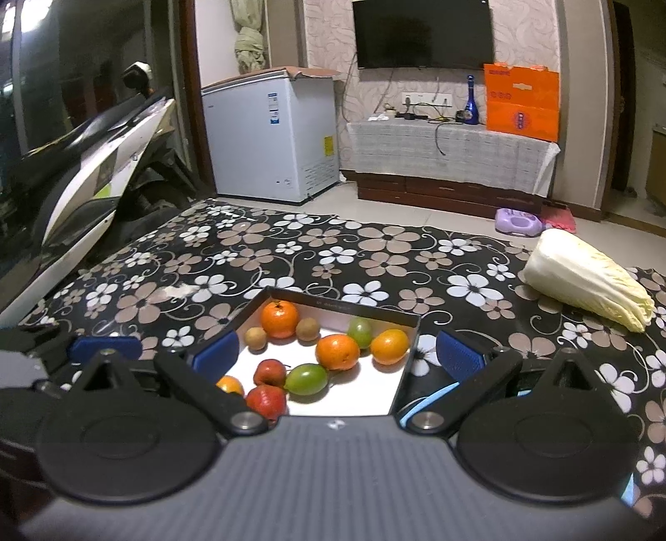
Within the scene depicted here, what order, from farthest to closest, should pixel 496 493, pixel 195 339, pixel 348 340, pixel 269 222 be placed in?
pixel 269 222 > pixel 195 339 > pixel 348 340 > pixel 496 493

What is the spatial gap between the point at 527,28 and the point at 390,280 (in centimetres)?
204.4

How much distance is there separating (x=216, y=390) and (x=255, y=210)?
25.47 inches

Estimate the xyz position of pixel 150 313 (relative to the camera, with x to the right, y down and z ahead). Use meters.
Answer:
(-0.267, 0.081, 0.376)

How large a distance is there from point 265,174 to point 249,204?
235 mm

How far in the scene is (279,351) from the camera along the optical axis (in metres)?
0.310

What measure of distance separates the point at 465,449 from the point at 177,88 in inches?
102.37

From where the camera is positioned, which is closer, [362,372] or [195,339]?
[362,372]

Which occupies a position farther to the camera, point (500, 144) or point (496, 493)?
point (500, 144)

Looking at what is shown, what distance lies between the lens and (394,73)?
1859mm

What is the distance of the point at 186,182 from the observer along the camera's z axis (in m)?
1.339

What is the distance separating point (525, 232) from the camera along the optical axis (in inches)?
54.69

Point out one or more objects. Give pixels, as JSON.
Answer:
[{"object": "blue plate", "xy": [433, 395]}]

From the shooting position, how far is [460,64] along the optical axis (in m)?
1.582

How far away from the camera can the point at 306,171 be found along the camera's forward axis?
1966 mm

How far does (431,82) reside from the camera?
1.778m

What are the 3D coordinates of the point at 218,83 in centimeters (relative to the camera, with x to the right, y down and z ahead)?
(-83.6, -120.9, 181.3)

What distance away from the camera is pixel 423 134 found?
159.2 cm
